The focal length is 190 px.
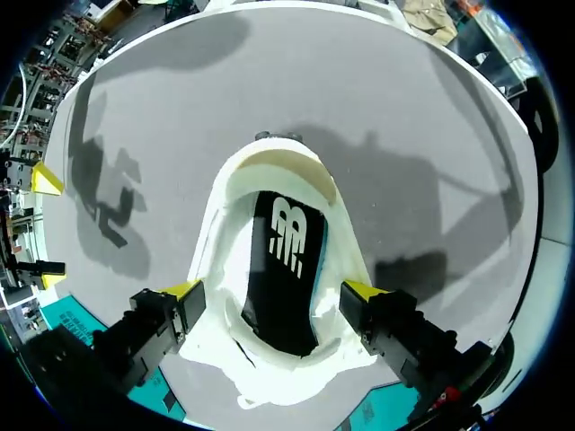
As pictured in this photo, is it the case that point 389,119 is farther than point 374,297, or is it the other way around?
point 389,119

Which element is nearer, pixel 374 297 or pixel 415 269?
pixel 374 297

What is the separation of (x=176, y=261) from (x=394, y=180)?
261mm

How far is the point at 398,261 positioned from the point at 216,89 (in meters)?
0.285

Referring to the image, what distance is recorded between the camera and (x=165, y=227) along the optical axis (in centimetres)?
19.3

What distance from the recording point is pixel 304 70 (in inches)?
6.64

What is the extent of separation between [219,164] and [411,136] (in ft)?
0.707

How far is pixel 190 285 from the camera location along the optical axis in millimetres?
90

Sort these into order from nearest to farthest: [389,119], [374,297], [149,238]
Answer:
1. [374,297]
2. [389,119]
3. [149,238]

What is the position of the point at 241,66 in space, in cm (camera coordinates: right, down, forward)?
(-4.7, -17.6, 17.2)

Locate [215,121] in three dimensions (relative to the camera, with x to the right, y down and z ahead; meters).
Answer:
(-0.071, -0.101, 0.180)

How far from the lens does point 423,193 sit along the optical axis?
0.171 m

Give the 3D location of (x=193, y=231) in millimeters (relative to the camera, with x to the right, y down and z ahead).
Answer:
(-95, 18, 191)

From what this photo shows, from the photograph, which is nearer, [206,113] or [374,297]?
[374,297]

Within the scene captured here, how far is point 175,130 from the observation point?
0.183m

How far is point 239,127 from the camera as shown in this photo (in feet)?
0.587

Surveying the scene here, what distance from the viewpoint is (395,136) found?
0.553ft

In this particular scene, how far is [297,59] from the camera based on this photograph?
168mm

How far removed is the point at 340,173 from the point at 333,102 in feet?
0.257

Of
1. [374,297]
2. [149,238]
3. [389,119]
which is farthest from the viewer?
[149,238]

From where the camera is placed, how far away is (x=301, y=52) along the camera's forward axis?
0.166 metres

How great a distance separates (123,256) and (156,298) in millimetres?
228

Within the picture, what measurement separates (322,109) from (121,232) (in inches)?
11.87
